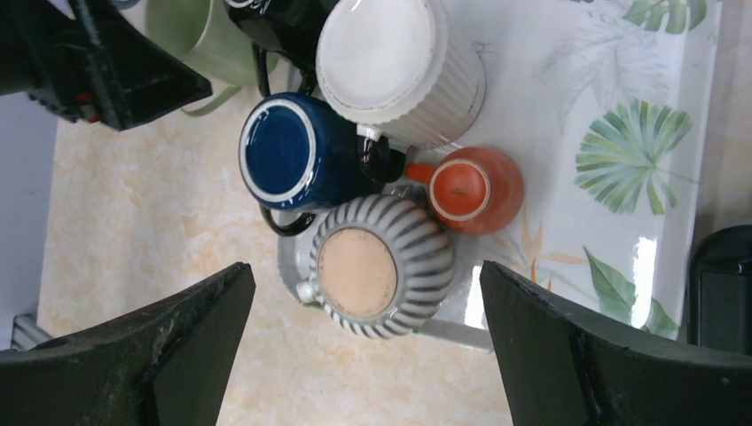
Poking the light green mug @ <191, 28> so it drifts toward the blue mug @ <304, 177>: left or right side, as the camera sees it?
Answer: left
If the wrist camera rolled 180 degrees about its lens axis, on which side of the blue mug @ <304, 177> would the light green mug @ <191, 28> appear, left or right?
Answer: right
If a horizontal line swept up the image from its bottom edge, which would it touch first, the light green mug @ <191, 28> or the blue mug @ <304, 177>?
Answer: the blue mug
